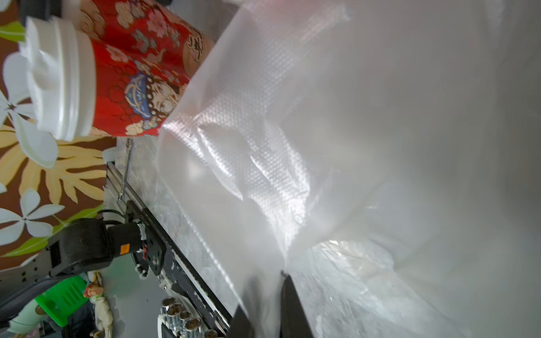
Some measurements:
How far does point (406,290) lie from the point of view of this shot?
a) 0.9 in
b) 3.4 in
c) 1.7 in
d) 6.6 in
d
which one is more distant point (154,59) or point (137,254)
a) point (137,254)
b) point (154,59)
a
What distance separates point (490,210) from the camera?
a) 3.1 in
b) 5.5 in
b
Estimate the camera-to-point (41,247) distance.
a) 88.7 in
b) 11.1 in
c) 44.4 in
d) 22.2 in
d
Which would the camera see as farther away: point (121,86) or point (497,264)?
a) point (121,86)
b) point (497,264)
a
